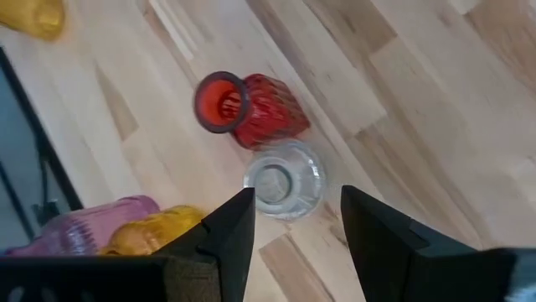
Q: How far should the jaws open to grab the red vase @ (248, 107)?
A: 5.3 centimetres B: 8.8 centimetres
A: A: 5.3 centimetres
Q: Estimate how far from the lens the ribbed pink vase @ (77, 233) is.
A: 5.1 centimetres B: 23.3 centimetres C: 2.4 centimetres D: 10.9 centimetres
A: B: 23.3 centimetres
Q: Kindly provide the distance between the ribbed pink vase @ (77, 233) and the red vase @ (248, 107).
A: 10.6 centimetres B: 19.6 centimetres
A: B: 19.6 centimetres
